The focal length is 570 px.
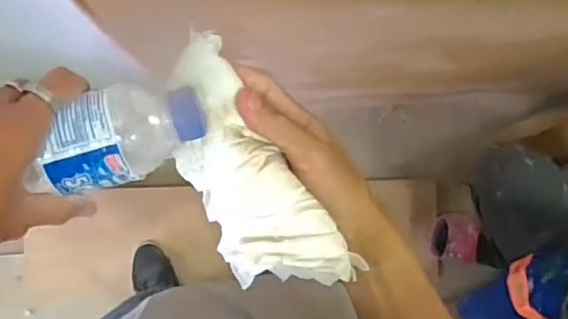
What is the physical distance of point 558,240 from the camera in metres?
0.91

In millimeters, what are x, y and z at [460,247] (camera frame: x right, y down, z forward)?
(409, 204, 1312)

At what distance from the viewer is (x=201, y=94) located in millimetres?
351

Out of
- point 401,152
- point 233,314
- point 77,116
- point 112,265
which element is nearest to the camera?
point 77,116

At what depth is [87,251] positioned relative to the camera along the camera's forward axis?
48.66 inches

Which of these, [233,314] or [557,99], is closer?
[233,314]

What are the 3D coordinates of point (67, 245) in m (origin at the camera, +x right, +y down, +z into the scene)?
(-0.472, 0.189, 1.236)

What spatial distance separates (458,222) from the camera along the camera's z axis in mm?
1307

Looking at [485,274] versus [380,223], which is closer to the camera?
[380,223]

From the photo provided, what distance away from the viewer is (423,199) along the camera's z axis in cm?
133.7

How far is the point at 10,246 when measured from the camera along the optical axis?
3.985ft

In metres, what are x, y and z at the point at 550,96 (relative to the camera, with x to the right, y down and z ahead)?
(0.617, -0.145, 1.308)

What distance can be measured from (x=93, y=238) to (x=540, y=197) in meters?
0.90

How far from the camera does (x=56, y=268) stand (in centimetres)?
124.3

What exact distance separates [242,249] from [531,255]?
740mm

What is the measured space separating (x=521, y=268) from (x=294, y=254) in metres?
0.72

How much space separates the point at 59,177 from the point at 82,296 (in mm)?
1024

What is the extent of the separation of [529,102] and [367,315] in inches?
44.60

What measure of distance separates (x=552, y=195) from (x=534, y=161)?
6.3 centimetres

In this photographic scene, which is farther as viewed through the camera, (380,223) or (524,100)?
(524,100)

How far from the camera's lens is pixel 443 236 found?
1.34 meters

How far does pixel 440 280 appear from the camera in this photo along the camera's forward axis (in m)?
1.36

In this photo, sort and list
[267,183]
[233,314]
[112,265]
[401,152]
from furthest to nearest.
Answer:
[401,152]
[112,265]
[233,314]
[267,183]
